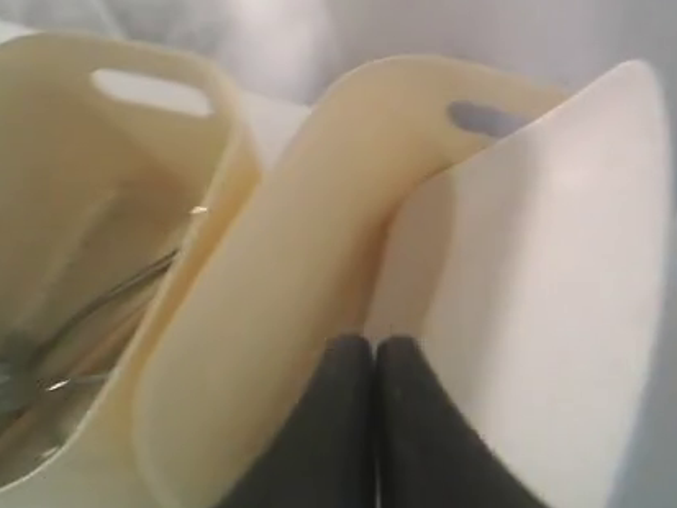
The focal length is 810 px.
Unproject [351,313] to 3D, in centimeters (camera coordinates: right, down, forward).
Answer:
(0.7, 3.3, 45.0)

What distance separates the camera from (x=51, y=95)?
0.461 m

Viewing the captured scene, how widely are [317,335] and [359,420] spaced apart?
1.058ft

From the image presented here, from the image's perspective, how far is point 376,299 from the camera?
0.456 m

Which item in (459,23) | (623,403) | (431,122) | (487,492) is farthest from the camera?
(459,23)

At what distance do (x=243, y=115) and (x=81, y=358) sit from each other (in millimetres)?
197

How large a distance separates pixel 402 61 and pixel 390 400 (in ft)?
1.010

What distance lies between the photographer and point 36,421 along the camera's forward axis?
1.584 feet

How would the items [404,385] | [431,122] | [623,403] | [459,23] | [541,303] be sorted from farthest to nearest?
1. [459,23]
2. [431,122]
3. [541,303]
4. [623,403]
5. [404,385]

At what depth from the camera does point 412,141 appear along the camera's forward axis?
1.416ft

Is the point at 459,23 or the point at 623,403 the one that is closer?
the point at 623,403

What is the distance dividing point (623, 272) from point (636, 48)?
21.3cm

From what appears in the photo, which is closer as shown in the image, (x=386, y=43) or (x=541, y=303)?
(x=541, y=303)

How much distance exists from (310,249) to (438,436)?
12.26 inches

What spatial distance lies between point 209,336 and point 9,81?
205 mm

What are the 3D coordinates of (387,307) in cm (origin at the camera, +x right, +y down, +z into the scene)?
(2.7, 2.9, 44.9)

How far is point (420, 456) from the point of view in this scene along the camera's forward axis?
87 millimetres

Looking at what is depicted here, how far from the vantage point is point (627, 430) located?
273 mm

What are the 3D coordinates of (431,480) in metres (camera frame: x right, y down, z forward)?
(0.009, 0.022, 0.082)

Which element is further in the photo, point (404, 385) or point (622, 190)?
point (622, 190)

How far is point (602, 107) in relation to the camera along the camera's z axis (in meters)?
0.338

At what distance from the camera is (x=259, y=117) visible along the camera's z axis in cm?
60.7

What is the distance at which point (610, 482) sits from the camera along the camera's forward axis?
0.885 ft
